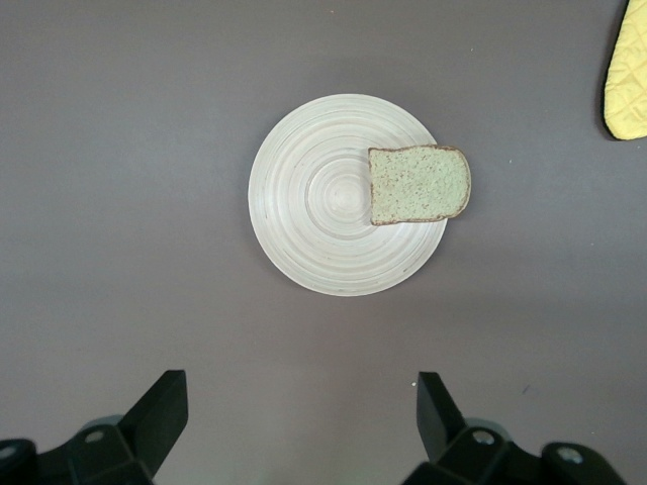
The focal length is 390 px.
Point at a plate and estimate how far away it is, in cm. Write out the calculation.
Position in the image: (308, 196)
Edges: (331, 96), (359, 294)
Span in pixels = √((359 − 331)² + (294 − 96)²) = 200 px
True span ≈ 30.6 cm
Depth = focal length × true span ÷ span in pixels = 390 × 30.6 ÷ 200 = 59.7 cm
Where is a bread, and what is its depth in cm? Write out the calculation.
Position in the image: (421, 184)
Edges: (371, 186), (470, 181)
Span in pixels = √((470 − 371)² + (186 − 181)²) = 99 px
True span ≈ 14.0 cm
Depth = focal length × true span ÷ span in pixels = 390 × 14.0 ÷ 99 = 55.2 cm
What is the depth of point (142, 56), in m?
0.61
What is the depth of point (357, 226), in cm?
61.9
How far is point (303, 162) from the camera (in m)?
0.60
